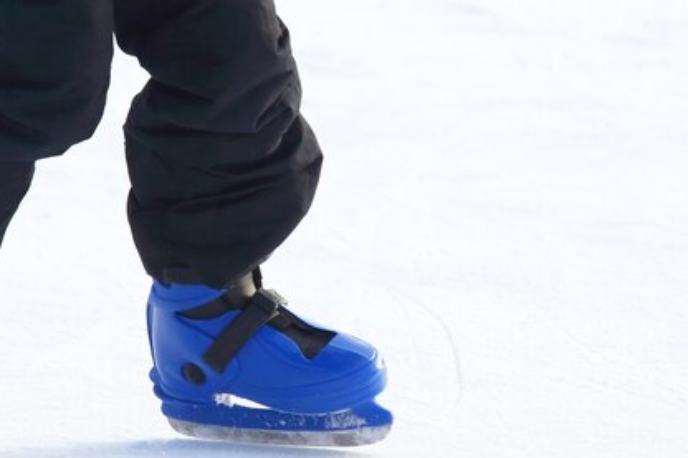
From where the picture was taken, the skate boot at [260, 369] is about 9.6 ft away.
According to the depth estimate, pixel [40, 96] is 8.9 ft from the camera.
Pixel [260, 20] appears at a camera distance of 9.2 ft.
